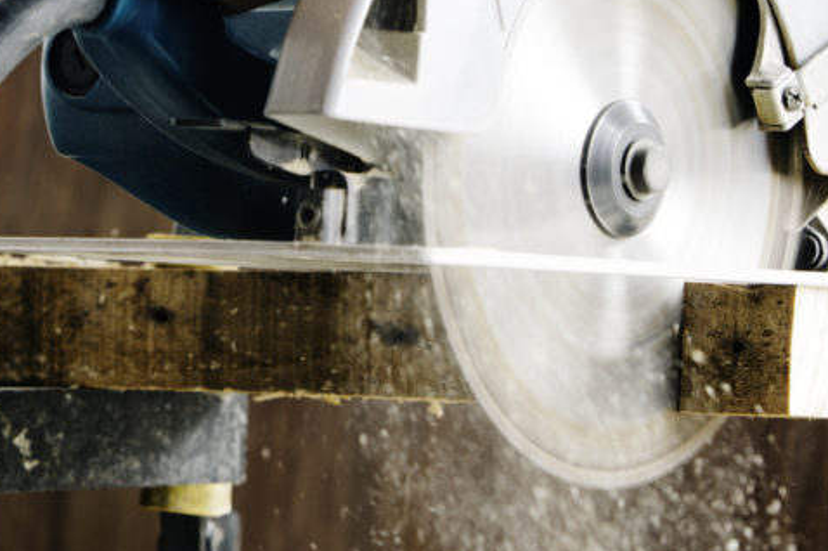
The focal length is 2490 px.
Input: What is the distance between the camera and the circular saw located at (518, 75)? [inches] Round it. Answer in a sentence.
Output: In camera coordinates, the circular saw located at (518, 75) has a depth of 29 inches.
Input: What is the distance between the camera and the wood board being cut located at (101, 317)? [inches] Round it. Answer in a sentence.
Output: In camera coordinates, the wood board being cut located at (101, 317) has a depth of 33 inches.
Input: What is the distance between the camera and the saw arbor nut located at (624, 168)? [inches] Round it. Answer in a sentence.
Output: In camera coordinates, the saw arbor nut located at (624, 168) has a depth of 30 inches.
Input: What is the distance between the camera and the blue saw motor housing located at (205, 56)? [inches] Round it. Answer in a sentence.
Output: In camera coordinates, the blue saw motor housing located at (205, 56) has a depth of 30 inches.
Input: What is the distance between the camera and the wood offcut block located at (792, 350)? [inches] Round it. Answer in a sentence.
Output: In camera coordinates, the wood offcut block located at (792, 350) has a depth of 28 inches.
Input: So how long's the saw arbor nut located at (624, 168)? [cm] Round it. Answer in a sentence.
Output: Judging from the image, the saw arbor nut located at (624, 168) is about 4 centimetres long.
